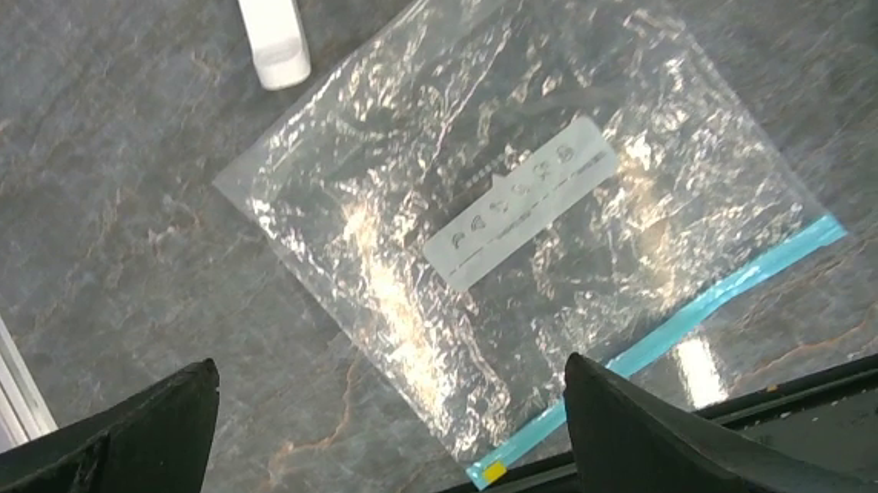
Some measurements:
How far laterally do the gripper fingers have to travel to be aligned with the white label?

3.2 inches to the right.

remaining gripper advance to the white label?

About 7.7 inches, forward only.

